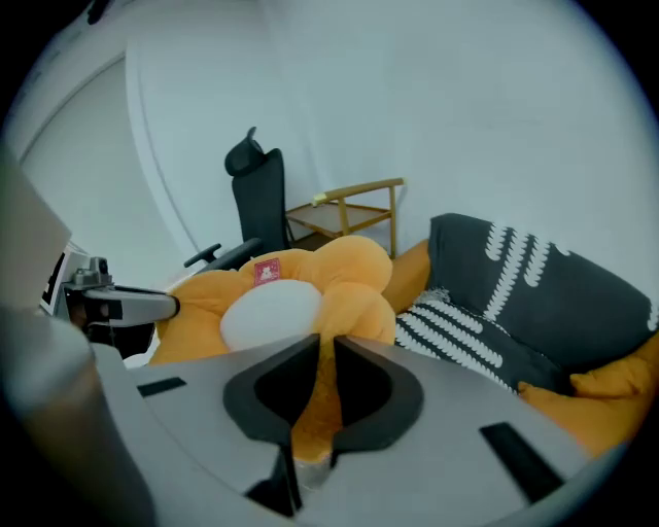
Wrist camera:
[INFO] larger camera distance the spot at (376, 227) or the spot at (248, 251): The spot at (376, 227)
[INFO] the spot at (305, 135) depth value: 0.835 m
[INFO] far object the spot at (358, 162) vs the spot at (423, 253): The spot at (358, 162)
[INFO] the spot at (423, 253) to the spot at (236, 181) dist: 0.995 m
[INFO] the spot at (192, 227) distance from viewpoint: 0.748 m
